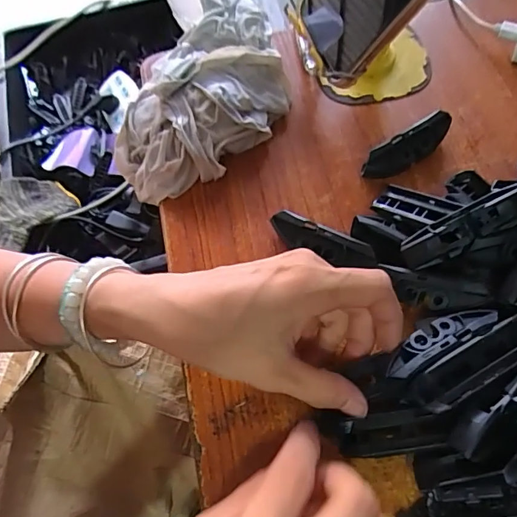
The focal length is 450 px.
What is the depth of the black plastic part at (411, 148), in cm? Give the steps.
Edges: (361, 175), (451, 121)
Real size ≈ 7.3 cm
Size in pixels = √((451 - 361)² + (175 - 121)²) = 105 px
Distance = focal length · real size / size in pixels = 450 · 7.3 / 105 = 31.3 cm
